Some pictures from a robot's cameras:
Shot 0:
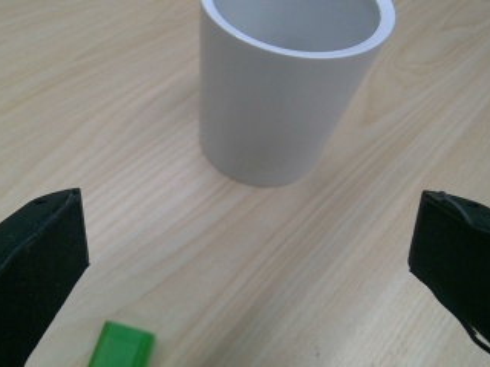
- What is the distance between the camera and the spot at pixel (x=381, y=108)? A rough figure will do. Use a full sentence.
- The distance between the camera and the spot at pixel (x=381, y=108) comes out to 258 mm.
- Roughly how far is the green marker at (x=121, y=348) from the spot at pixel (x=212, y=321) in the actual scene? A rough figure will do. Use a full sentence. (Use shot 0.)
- From the green marker at (x=121, y=348) to the spot at pixel (x=212, y=321) it is 43 mm.
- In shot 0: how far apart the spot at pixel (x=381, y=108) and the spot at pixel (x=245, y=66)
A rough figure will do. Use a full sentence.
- The segment joining the spot at pixel (x=381, y=108) and the spot at pixel (x=245, y=66) has a length of 155 mm.
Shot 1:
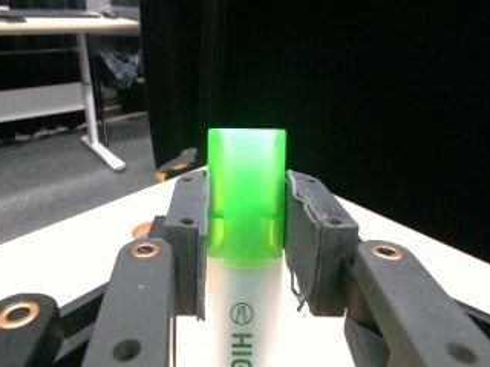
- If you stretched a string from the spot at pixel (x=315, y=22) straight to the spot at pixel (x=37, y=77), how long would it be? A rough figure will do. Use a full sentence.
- Taking depth into account, the spot at pixel (x=315, y=22) and the spot at pixel (x=37, y=77) are 1664 mm apart.
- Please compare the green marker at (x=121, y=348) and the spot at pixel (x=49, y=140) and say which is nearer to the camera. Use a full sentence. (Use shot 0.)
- Depth-wise, of the green marker at (x=121, y=348) and the spot at pixel (x=49, y=140), the nearer is the green marker at (x=121, y=348).
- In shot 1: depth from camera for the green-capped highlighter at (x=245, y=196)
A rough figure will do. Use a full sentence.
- The green-capped highlighter at (x=245, y=196) sits 98 mm from the camera.
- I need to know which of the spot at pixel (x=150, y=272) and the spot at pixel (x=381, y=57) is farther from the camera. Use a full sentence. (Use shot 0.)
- Of the spot at pixel (x=150, y=272) and the spot at pixel (x=381, y=57), the one with the larger depth is the spot at pixel (x=381, y=57).
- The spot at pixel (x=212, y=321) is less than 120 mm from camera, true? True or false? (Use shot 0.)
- false
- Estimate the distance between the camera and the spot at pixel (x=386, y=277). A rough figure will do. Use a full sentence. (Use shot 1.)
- The camera depth at the spot at pixel (x=386, y=277) is 64 mm.
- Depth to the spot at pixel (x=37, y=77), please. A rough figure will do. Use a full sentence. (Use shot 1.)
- The estimated depth of the spot at pixel (x=37, y=77) from the camera is 1827 mm.
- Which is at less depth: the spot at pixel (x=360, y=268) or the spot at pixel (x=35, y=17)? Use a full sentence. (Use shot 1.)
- For the spot at pixel (x=360, y=268) versus the spot at pixel (x=35, y=17), closer to the camera is the spot at pixel (x=360, y=268).
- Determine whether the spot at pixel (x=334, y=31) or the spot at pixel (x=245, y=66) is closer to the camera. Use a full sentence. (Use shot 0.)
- Between the spot at pixel (x=334, y=31) and the spot at pixel (x=245, y=66), the one more in the foreground is the spot at pixel (x=245, y=66).
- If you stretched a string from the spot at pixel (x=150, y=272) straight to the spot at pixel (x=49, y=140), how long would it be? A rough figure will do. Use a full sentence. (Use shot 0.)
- From the spot at pixel (x=150, y=272) to the spot at pixel (x=49, y=140) it is 114 mm.
